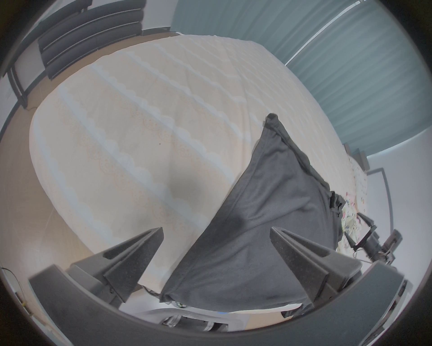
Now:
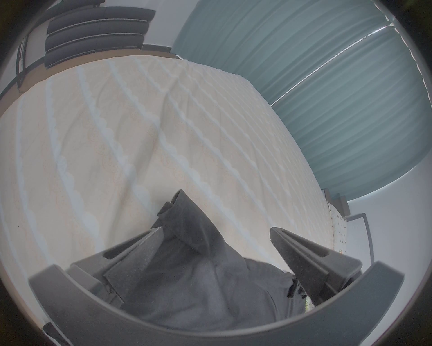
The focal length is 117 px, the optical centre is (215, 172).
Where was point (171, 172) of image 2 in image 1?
[259, 107]
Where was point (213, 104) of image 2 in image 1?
[255, 69]
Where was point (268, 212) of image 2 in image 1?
[308, 140]
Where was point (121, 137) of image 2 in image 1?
[227, 88]
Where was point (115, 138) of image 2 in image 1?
[224, 88]
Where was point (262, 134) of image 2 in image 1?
[289, 90]
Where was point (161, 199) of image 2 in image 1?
[261, 120]
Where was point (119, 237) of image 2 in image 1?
[252, 136]
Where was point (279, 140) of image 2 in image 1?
[301, 95]
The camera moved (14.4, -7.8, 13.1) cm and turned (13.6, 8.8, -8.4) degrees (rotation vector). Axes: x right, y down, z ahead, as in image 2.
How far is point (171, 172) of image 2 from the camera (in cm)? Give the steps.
Match in image 1: (259, 107)
Lens distortion: too large to triangulate
Depth ≈ 16.1 cm
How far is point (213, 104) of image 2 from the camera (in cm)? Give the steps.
Match in image 1: (255, 69)
Lens distortion: too large to triangulate
Depth ≈ 30.8 cm
